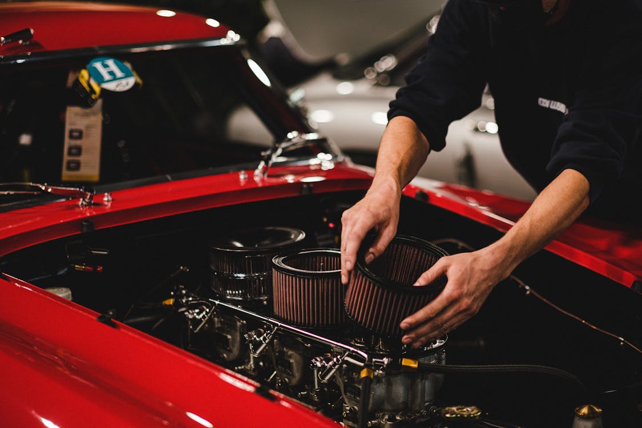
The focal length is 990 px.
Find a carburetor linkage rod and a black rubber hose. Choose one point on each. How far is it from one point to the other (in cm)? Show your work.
Carburetor linkage rod: pixel (293, 330), depth: about 174.6 cm
Black rubber hose: pixel (502, 370), depth: about 169.7 cm
Offset across the image: about 36.7 cm
Depth offset = 174.6 - 169.7 = 4.9 cm
Straight-line distance = sqrt(offset across the image^2 + depth offset^2) = sqrt(36.7^2 + 4.9^2) = 37.0 cm
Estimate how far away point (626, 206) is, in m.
2.193
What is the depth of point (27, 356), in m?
1.676
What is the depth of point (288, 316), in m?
1.816
